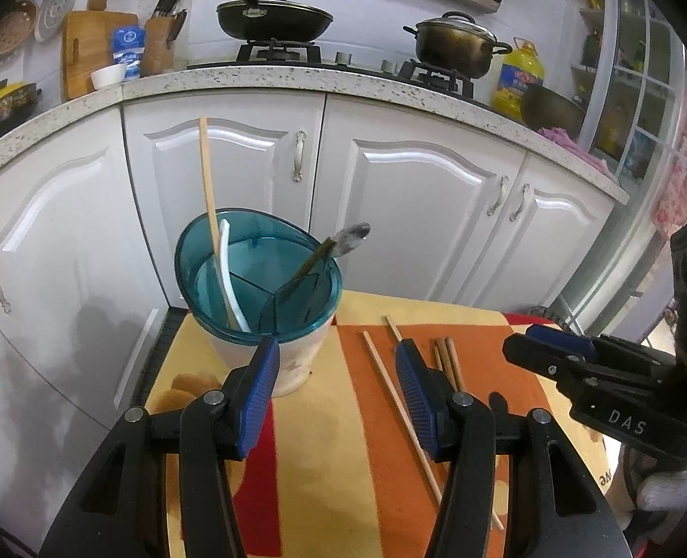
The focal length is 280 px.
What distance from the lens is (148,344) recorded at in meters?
0.67

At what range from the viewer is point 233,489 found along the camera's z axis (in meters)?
0.17

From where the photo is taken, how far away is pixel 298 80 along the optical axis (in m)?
0.39

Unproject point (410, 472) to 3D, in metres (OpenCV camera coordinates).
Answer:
(0.064, 0.178, 0.209)

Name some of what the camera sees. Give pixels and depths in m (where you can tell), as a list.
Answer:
- cloth-covered table [318, 482]: 0.195 m
- pot [454, 43]
- white spoon [226, 264]: 0.213 m
- wooden chopstick [208, 186]: 0.193 m
- metal spoon [349, 238]: 0.216 m
- teal divided insert [258, 277]

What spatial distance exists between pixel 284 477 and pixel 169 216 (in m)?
0.64

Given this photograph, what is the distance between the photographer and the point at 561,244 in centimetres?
65.8

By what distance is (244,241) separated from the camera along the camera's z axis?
239mm

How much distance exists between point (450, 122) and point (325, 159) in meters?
0.26

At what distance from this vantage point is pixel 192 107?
41.5 centimetres

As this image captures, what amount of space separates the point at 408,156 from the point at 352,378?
17.16 inches

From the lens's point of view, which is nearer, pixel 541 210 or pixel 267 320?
pixel 267 320

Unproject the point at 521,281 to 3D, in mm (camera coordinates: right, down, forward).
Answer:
(560, 8, 757)

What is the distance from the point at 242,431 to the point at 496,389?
0.32m

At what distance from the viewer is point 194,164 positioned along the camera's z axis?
50.4cm

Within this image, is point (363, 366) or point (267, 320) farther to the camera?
point (363, 366)

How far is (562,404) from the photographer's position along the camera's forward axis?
27.2 cm

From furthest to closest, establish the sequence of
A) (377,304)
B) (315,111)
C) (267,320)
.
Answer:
1. (315,111)
2. (377,304)
3. (267,320)
